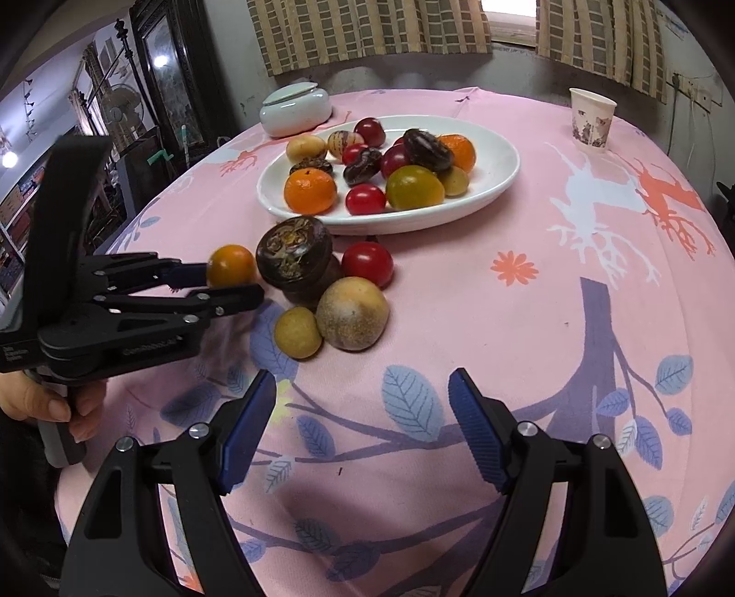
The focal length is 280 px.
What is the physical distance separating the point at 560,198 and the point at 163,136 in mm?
2026

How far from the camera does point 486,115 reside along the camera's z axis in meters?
0.341

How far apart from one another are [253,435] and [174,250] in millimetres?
283

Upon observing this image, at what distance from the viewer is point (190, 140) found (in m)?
1.192

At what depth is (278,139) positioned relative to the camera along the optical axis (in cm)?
45.2

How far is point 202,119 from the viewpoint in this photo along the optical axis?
105.1 cm

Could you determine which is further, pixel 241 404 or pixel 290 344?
pixel 290 344

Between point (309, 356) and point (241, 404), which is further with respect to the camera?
point (309, 356)

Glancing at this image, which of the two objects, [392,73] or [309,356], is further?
[392,73]

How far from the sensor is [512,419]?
0.257 feet

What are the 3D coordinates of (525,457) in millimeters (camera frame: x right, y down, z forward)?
(45, 44, 60)

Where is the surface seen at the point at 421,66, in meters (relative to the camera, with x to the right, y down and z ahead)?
(0.211, -0.856, 0.756)

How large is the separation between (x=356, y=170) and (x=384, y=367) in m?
0.173

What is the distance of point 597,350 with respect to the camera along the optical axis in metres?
0.121

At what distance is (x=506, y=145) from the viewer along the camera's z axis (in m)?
0.224

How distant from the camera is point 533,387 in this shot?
0.399 feet

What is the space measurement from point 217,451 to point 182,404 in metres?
0.118

